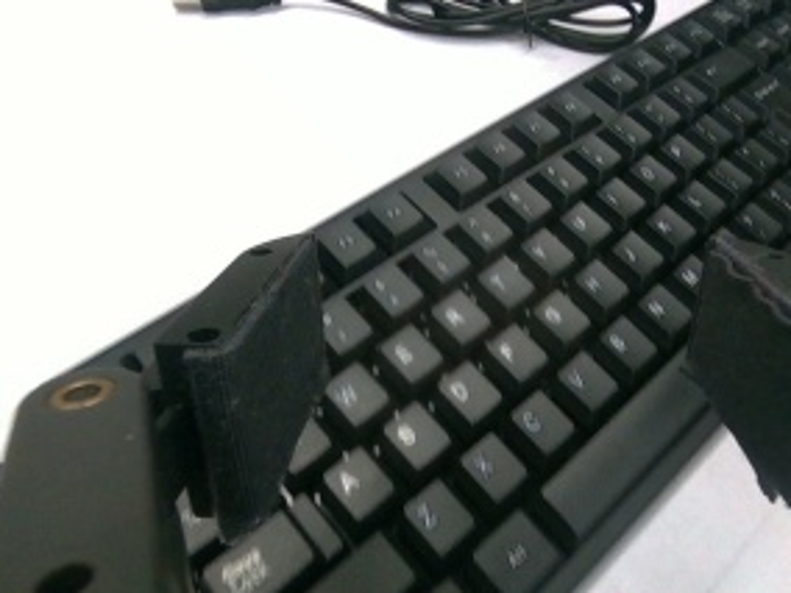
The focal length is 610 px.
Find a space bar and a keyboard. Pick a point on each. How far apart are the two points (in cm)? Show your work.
Space bar: pixel (650, 424), depth: about 16.8 cm
Keyboard: pixel (770, 126), depth: about 23.7 cm
Offset in the image plane: about 12.7 cm
Depth offset = 23.7 - 16.8 = 6.9 cm
Distance = sqrt(offset in the image plane^2 + depth offset^2) = sqrt(12.7^2 + 6.9^2) = 14.5 cm
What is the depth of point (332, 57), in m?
0.261
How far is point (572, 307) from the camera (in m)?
0.181
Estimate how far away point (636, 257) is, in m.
0.195
